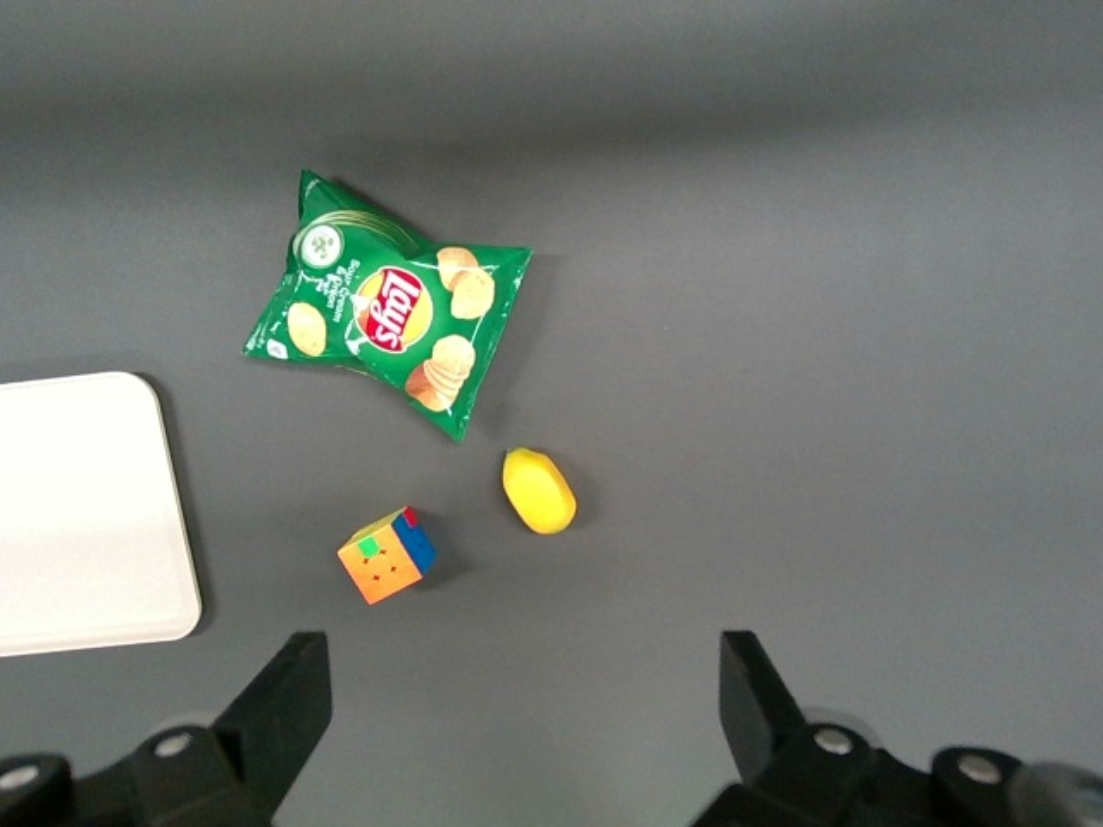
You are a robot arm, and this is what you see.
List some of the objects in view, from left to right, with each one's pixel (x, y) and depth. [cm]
- green chip bag: [359, 290], 51.9 cm
- colorful puzzle cube: [392, 553], 55.0 cm

